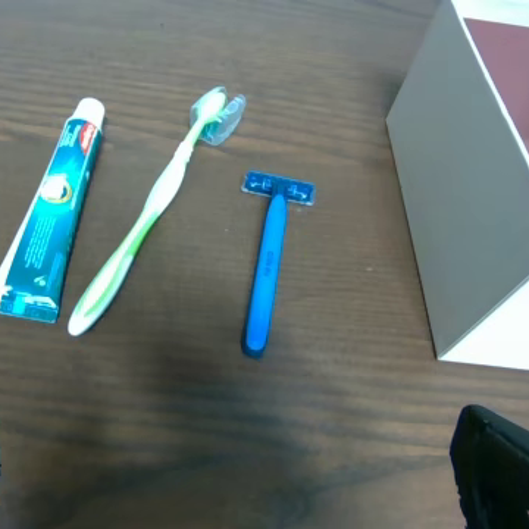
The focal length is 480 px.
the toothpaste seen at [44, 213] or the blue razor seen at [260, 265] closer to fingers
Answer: That would be the blue razor.
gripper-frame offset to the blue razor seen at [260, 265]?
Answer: You'd move 2.3 cm right, 3.5 cm down and 14.8 cm forward.
